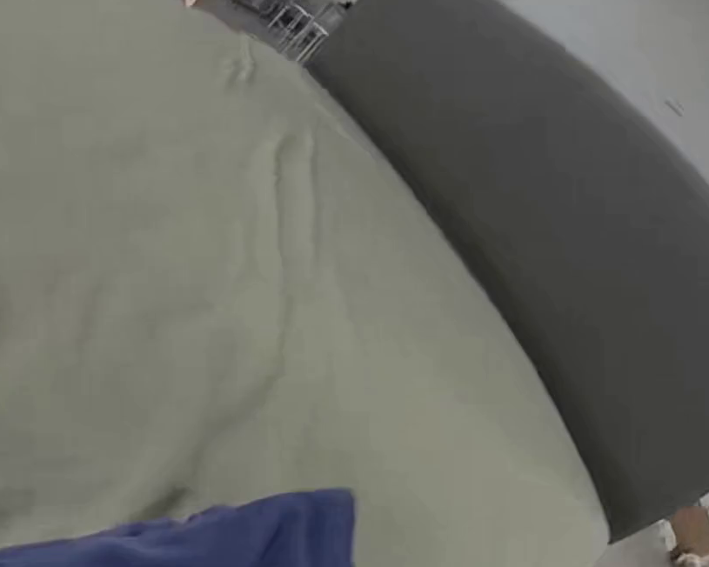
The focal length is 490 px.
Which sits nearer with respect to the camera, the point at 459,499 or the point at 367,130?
the point at 459,499

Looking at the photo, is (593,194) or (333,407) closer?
(333,407)

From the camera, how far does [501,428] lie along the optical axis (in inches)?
23.93

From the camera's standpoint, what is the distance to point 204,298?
350mm

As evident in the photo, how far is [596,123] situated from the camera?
0.923m

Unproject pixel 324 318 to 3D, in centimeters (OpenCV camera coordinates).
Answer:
(-2.8, 3.2, 45.6)

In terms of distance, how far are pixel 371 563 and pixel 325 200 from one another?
0.500 metres

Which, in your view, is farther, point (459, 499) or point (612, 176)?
point (612, 176)

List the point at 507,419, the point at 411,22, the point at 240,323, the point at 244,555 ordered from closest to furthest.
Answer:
the point at 244,555, the point at 240,323, the point at 507,419, the point at 411,22

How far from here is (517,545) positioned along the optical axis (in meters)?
0.452

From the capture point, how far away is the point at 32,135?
33.9 cm

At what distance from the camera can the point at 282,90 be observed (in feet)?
3.352

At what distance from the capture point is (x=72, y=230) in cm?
29.8

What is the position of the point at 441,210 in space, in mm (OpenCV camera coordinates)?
(195, -165, 1106)

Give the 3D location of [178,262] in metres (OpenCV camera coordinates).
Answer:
(-0.130, -0.019, 0.357)

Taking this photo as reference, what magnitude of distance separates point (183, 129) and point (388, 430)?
15.64 inches

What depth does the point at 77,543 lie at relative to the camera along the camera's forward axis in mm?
162

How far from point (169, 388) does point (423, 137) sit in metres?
1.025

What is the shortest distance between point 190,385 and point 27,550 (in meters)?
0.146

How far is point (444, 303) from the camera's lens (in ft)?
2.491

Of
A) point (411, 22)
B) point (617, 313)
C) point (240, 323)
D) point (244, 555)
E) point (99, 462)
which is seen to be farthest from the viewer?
point (411, 22)

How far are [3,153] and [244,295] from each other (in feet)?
0.719

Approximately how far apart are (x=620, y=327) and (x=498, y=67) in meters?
0.615
